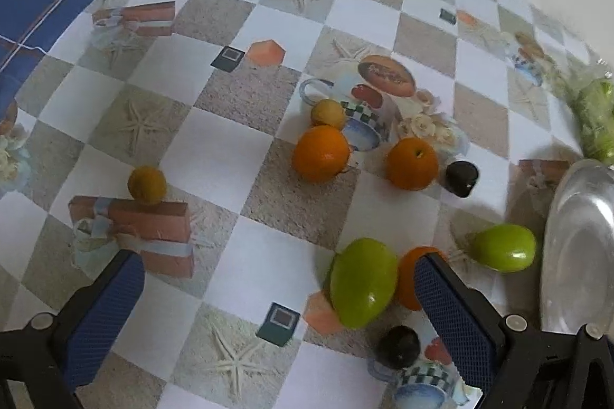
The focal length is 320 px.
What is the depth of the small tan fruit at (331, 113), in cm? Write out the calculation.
Physical size ≈ 2.5 cm
Opposite edges: (311, 110), (346, 116)
Size in the image = √((346 - 311)² + (116 - 110)²) = 36 px
Distance from the camera = focal length · physical size / size in the image = 320 · 2.5 / 36 = 22.2 cm
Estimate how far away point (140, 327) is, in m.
0.175
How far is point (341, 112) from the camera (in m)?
0.224
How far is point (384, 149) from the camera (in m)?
0.235
